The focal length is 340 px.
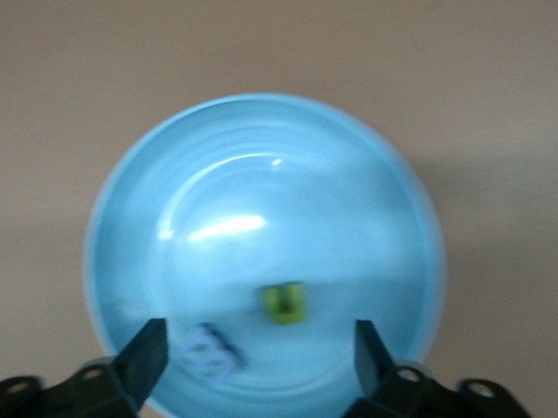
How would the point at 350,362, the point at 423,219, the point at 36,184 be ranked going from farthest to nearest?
the point at 36,184
the point at 350,362
the point at 423,219

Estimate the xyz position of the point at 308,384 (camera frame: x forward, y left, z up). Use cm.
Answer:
(20.6, -1.6, -10.5)

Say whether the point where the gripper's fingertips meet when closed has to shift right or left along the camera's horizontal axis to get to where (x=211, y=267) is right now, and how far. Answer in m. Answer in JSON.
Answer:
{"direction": "left", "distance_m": 0.034}

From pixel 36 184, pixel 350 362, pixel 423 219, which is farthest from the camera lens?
pixel 36 184

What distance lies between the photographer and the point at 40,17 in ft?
0.733

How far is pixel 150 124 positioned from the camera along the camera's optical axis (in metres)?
0.218

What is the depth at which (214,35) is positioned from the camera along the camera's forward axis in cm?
21.3

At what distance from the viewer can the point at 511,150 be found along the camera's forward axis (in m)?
0.200

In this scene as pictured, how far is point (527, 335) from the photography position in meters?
0.203

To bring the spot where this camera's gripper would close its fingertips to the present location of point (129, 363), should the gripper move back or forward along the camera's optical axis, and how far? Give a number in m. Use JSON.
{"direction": "back", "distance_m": 0.048}

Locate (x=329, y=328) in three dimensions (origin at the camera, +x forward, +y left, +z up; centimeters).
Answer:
(20.7, -2.9, -7.1)

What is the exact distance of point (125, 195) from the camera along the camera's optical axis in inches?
7.91

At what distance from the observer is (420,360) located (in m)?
0.207

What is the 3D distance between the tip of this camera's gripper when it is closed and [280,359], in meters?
0.056

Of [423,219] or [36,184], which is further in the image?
[36,184]

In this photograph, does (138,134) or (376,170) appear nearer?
(376,170)

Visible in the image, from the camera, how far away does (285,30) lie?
0.209 m

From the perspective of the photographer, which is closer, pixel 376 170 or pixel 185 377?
pixel 376 170

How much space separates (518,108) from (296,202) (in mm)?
144

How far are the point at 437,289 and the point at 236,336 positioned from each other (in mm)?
128

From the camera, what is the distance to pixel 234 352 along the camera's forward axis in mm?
212

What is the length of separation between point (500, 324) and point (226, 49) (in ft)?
0.789

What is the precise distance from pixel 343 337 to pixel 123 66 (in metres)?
0.222

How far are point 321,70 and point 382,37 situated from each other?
0.042 metres

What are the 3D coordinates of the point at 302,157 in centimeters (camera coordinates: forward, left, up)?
(20.3, -1.3, 3.3)

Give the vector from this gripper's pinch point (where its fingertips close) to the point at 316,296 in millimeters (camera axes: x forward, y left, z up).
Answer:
(44, -31, 10)

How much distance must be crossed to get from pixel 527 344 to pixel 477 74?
16.6cm
